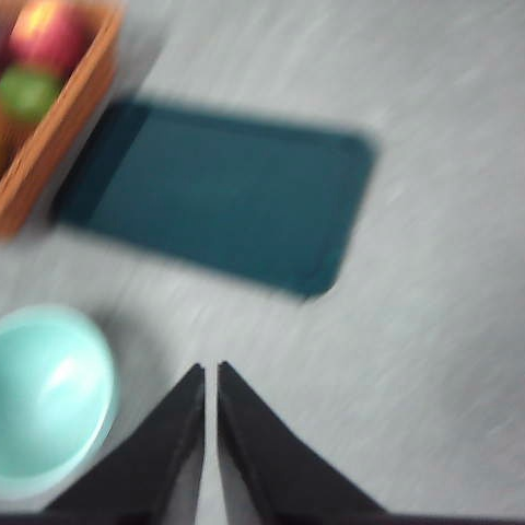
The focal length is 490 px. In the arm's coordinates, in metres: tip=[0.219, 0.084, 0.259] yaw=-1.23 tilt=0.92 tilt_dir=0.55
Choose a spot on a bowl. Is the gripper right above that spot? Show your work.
Bowl: at (31, 399)
Going straight down, the gripper lands at: (303, 483)
Error right in the picture: about -0.206 m
Error up in the picture: about 0.063 m
Picture right, in the arm's axes = (cos(yaw), sin(yaw)) = (cos(-1.23), sin(-1.23)) = (0.334, -0.942)
Picture up, in the arm's axes = (-sin(yaw), cos(yaw)) = (0.942, 0.334)
Move = error right * picture right + error up * picture up = -0.206 * (0.334, -0.942) + 0.063 * (0.942, 0.334) = (-0.009, 0.215) m
Target = tip + move = (0.219, 0.084) + (-0.009, 0.215) = (0.210, 0.299) m
Distance to move = sqrt((-0.009)^2 + 0.215^2) = 0.215 m
Lined up (within 0.02 m)? 0.215 >= 0.02, so no
